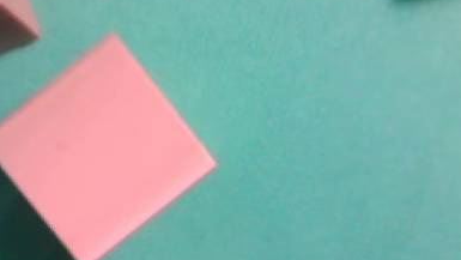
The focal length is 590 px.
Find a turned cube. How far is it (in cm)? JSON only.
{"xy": [97, 146], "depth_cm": 10.3}
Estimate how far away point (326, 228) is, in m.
0.133
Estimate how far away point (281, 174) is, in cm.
13.3
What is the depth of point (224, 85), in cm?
13.1
